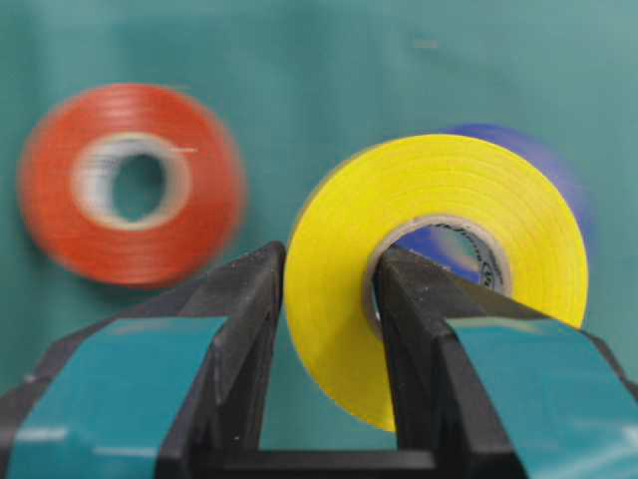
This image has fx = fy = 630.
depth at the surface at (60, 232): 22.3 cm.
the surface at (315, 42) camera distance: 26.2 cm.
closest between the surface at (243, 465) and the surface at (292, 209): The surface at (243, 465).
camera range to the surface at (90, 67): 25.7 cm.
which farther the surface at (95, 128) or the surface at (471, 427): The surface at (95, 128).
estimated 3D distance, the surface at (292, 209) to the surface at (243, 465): 17.5 cm.
